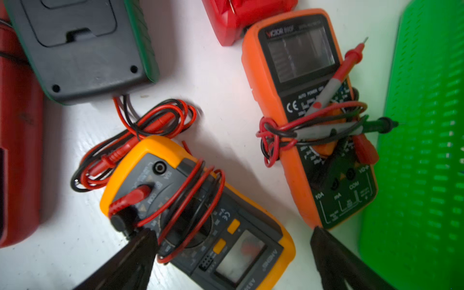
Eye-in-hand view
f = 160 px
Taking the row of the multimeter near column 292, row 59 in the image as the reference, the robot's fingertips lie below it.
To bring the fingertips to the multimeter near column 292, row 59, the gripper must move 45 millimetres to the right, 86 millimetres up and 80 millimetres forward.
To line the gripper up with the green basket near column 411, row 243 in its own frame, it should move 130 millimetres to the right and 26 millimetres down.
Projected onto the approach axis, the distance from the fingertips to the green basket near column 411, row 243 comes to 14 millimetres.
